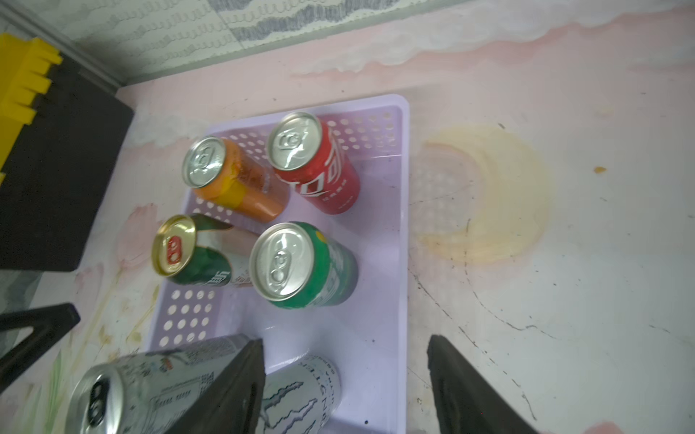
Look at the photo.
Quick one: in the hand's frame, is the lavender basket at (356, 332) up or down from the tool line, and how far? Down: 136 mm
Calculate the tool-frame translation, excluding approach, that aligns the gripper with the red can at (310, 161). Left: 30 mm and up: 32 mm
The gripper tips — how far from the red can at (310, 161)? ~144 mm
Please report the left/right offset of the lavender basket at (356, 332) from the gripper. Right: 11 mm
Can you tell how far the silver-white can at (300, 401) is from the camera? ~184 mm
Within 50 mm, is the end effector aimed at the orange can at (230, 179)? No
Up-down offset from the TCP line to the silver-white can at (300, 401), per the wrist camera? Down: 114 mm
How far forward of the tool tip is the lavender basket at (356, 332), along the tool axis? ~117 mm
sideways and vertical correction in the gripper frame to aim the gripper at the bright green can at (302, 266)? Left: 32 mm and down: 25 mm
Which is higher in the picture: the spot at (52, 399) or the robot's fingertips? The robot's fingertips
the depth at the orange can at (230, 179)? ~242 mm
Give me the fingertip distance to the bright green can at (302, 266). ~90 mm
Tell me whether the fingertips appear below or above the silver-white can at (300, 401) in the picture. Above
